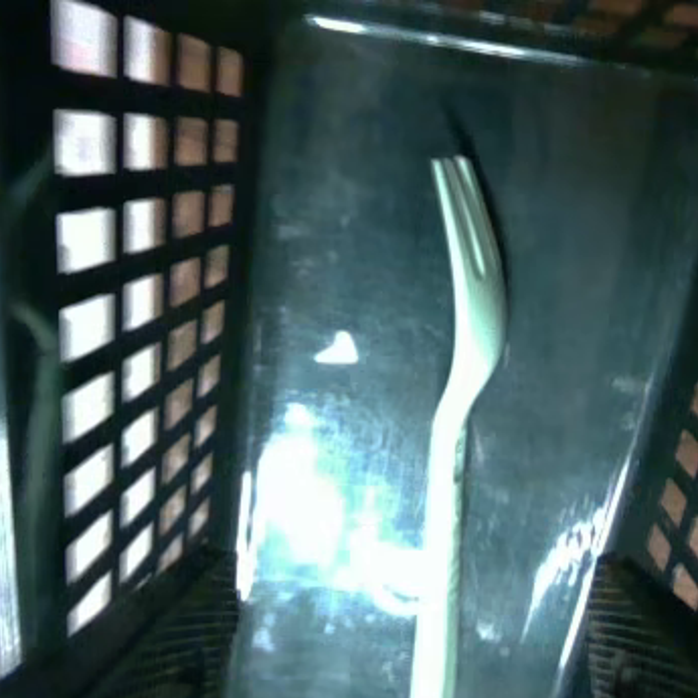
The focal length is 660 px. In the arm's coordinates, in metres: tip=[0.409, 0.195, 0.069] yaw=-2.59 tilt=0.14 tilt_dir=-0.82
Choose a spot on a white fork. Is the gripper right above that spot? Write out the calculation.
White fork: at (470, 239)
Where the gripper would land: (417, 417)
Gap right in the image ≈ 0.011 m
Gap up in the image ≈ 0.044 m
Image right, in the arm's axes = (cos(yaw), sin(yaw)) = (cos(-2.59), sin(-2.59)) = (-0.852, -0.524)
Image up, in the arm's axes = (-sin(yaw), cos(yaw)) = (0.524, -0.852)
Move = gap right × image right + gap up × image up = 0.011 × (-0.852, -0.524) + 0.044 × (0.524, -0.852) = (0.014, -0.043) m
Goal = tip + move = (0.409, 0.195) + (0.014, -0.043) = (0.423, 0.152) m
Distance to move = √(0.014² + (-0.043)²) = 0.045 m
Lined up (within 0.02 m)? 0.045 ≥ 0.02, so no
